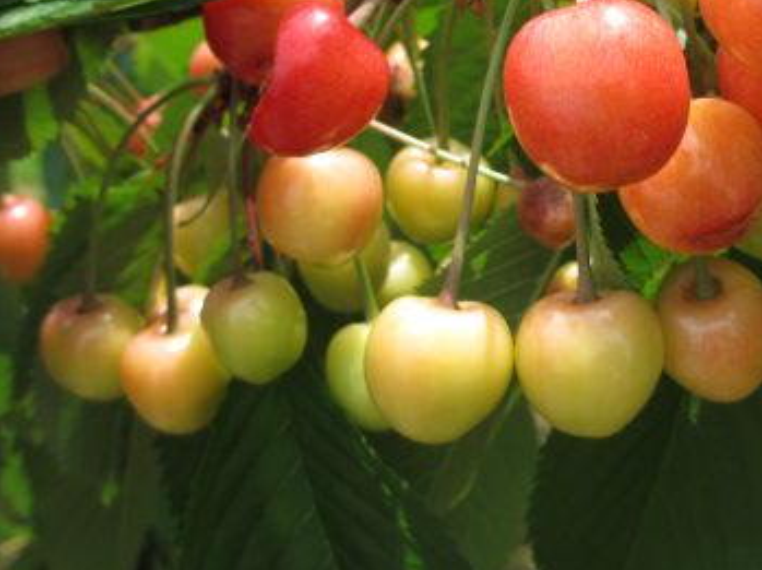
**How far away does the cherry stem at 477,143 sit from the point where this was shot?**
0.230 m

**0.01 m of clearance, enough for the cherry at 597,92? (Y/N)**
N

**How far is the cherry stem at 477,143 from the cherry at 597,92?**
0.034 m

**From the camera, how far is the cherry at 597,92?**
0.199 m

